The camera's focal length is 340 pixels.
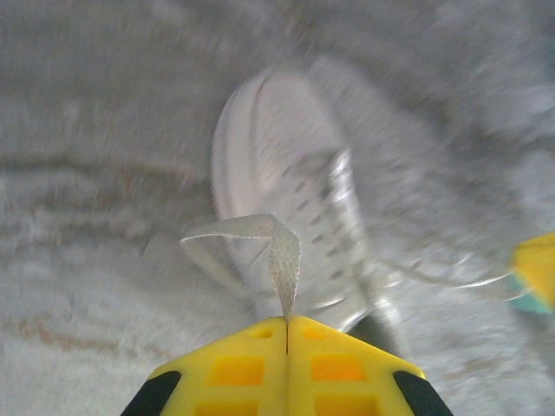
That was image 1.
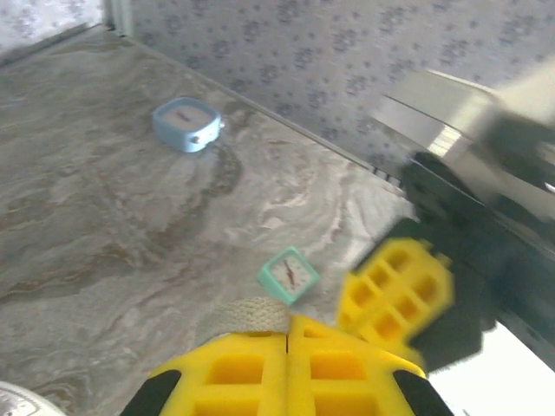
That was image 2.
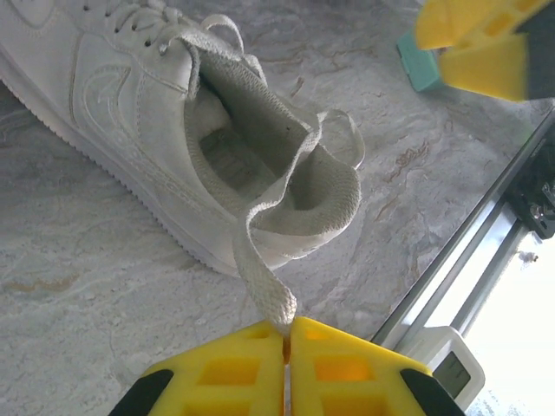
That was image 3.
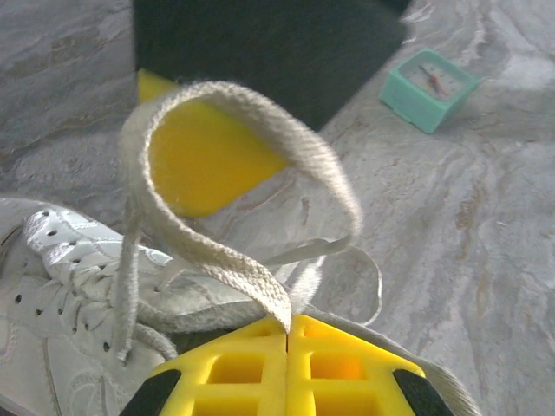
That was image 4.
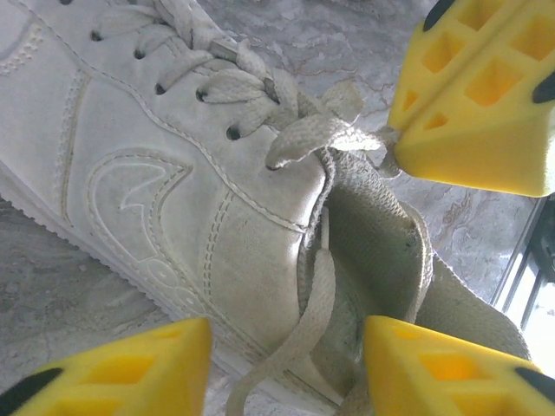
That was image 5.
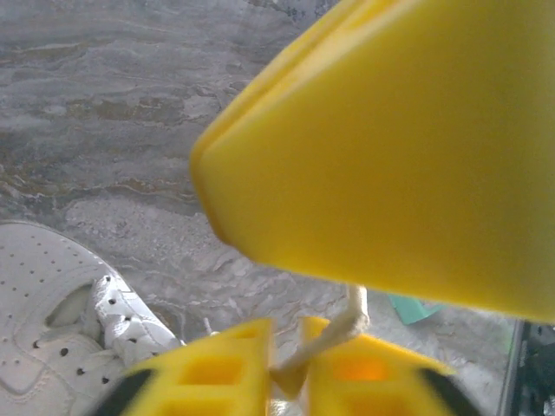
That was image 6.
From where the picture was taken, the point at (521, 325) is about 45.1 cm away.
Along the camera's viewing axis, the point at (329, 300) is 33.5 cm out.
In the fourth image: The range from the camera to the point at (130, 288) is 10.1 cm.
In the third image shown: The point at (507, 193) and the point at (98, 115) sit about 39.3 cm from each other.
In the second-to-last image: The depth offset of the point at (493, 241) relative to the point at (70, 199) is 20.8 cm.
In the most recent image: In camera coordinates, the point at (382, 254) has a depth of 3.7 cm.
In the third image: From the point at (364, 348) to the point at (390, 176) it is 26.0 cm.
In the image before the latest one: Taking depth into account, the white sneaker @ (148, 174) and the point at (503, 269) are 33.4 cm apart.
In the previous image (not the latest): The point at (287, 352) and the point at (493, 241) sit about 29.7 cm from each other.
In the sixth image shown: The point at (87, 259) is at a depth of 20.0 cm.
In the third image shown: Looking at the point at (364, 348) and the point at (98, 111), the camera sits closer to the point at (364, 348).
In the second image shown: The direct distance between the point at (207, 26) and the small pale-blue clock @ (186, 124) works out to 28.8 cm.
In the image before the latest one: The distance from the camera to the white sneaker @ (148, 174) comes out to 9.6 cm.
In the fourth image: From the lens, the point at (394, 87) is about 29.6 cm away.
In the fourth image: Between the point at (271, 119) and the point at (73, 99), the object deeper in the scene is the point at (73, 99).
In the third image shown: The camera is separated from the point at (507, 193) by 36.7 cm.
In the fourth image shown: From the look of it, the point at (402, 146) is 29.0 cm from the camera.
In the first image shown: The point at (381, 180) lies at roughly 33.4 cm from the camera.
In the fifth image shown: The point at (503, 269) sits 31.4 cm from the camera.
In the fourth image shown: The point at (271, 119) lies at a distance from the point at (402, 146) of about 25.0 cm.
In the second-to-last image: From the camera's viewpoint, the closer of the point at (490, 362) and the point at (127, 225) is the point at (490, 362).
